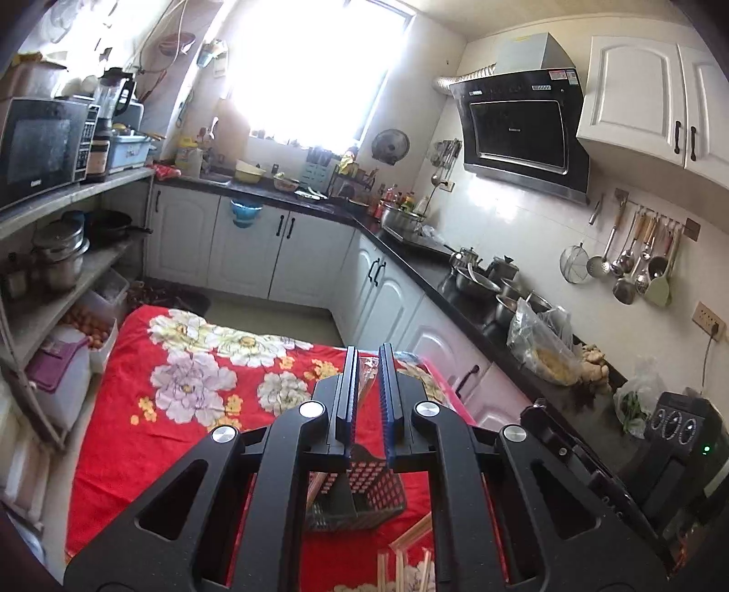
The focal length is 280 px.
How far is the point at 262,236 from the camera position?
149.7cm

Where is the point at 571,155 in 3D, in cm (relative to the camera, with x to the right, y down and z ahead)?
(85.3, -55.9, 82.2)

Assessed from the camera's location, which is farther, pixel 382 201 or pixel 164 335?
pixel 382 201

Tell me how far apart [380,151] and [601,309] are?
5.988 feet

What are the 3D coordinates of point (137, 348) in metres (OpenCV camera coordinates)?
(-0.432, 0.110, 0.400)

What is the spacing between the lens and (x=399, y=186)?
7.007ft

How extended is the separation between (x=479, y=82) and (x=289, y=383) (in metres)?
1.556

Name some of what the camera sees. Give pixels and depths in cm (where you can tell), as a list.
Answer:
- microwave (42, 146)
- red floral cloth (183, 410): 36.2 cm
- black counter (479, 301): 93.6 cm
- black mesh utensil basket (359, 497)

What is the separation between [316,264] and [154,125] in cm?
142.3

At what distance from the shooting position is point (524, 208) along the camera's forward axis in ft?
3.986

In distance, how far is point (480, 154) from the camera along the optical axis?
140.5 centimetres

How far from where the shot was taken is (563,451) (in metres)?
0.119

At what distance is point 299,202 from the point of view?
153.6cm

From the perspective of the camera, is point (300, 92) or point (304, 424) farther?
point (300, 92)

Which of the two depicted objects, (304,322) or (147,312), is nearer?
(147,312)

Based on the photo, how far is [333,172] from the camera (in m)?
1.962

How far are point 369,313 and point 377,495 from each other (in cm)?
106.4

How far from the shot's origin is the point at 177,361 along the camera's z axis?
431 mm
